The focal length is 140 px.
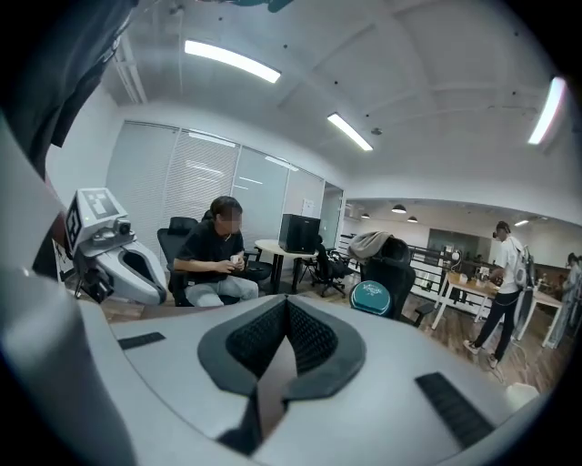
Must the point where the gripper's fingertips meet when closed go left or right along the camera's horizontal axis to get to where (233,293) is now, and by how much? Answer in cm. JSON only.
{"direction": "left", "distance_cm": 44.1}

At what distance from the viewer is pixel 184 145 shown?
1.707 metres

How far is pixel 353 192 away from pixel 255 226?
119.36 inches

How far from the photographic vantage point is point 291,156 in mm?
2801

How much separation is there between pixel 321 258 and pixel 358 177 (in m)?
2.994

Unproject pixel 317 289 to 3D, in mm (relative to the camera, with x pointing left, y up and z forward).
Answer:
(-527, -1090, 2321)

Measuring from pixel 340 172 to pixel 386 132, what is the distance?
1628 millimetres

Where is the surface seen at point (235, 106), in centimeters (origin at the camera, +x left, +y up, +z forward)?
(98.1, 228.9, 196.2)

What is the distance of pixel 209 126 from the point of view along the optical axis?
6.048 ft

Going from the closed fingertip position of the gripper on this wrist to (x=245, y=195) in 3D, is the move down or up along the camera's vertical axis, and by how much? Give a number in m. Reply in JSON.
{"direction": "up", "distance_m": 0.683}

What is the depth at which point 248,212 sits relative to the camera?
2.505 m

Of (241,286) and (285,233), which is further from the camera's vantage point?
(285,233)

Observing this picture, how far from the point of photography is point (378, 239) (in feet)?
2.694

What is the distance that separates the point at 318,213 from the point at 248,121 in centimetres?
261.8

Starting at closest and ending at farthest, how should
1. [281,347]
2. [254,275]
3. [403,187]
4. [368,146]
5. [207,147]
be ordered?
[281,347], [254,275], [207,147], [368,146], [403,187]

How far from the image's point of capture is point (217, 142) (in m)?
1.993

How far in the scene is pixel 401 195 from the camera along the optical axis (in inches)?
106.68

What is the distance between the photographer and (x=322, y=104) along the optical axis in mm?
2141

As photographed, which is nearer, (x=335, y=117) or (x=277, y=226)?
(x=335, y=117)

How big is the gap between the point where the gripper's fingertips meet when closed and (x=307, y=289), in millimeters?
2421

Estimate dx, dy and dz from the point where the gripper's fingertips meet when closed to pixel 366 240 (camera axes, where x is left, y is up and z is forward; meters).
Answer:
(-0.545, -0.026, 0.771)

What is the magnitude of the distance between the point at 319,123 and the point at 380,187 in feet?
7.356

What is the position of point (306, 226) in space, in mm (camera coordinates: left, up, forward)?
(-236, 41, 1749)

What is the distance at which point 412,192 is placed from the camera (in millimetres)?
2495

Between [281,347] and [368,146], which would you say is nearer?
[281,347]

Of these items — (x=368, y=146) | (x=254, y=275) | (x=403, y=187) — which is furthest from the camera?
(x=403, y=187)

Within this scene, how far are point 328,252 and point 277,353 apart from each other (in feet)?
7.717
